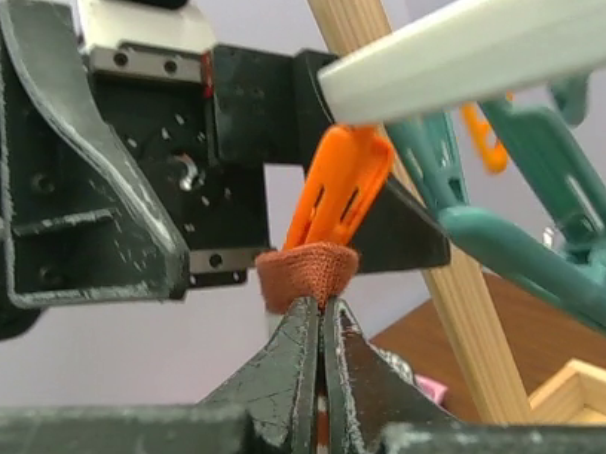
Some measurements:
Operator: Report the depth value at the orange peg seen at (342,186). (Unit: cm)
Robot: It's roughly 16.2 centimeters from the lens.
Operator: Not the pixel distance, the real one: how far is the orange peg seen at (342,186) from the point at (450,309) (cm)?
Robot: roughly 34.9 centimeters
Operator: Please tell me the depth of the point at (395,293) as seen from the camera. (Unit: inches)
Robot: 37.2 inches, roughly.
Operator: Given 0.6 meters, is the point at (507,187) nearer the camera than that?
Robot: no
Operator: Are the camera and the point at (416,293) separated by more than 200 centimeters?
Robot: no
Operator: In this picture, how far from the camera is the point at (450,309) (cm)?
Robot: It's roughly 48.3 centimeters from the lens.
